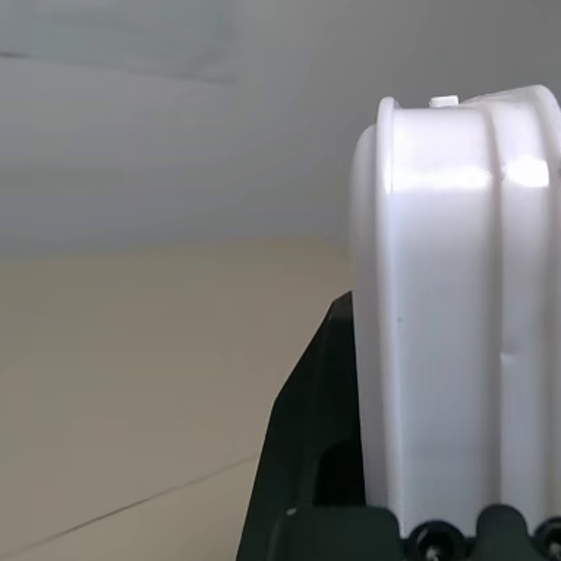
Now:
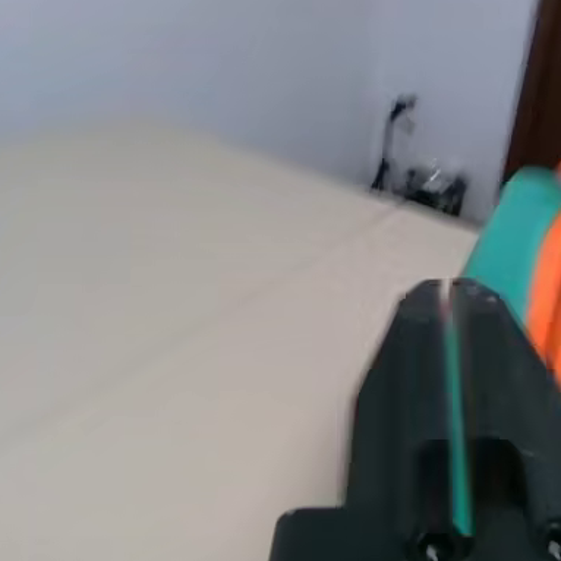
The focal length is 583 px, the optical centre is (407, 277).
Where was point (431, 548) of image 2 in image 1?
on the gripper
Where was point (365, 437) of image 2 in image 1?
on the gripper
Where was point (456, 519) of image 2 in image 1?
on the gripper
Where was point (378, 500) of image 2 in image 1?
on the gripper
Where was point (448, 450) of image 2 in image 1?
on the gripper
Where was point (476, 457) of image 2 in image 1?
on the gripper
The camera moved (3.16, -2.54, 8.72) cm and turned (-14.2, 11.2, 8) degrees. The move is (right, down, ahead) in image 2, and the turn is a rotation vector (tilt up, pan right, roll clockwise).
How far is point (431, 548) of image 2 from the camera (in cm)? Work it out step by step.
Match in image 1: it moves with the camera, so can't triangulate
Depth by eye ≈ 6.6 cm
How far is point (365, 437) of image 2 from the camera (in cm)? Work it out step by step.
Match in image 1: it moves with the camera, so can't triangulate
Depth by eye ≈ 8.2 cm
